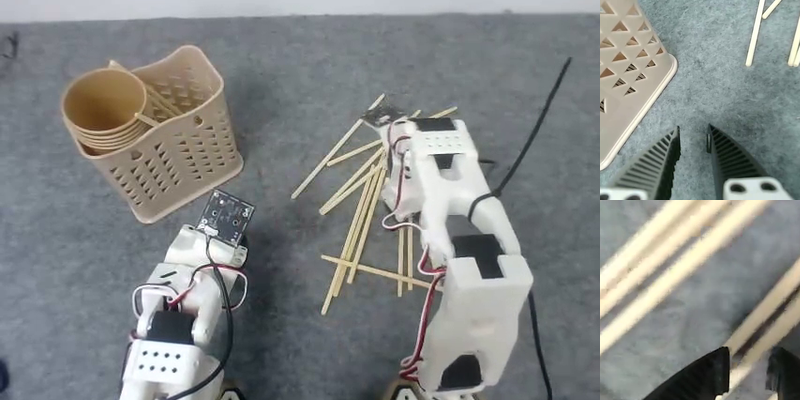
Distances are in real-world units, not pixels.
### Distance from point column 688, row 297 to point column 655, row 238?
2.4cm.

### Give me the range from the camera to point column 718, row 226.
10.0cm.

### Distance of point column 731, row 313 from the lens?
11.5cm.

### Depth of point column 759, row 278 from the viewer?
10.6cm.

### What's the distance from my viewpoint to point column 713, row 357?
11.8cm.

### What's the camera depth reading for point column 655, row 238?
10.7cm.

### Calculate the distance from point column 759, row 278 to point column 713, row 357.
3.7cm.

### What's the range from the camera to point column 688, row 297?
11.6cm.

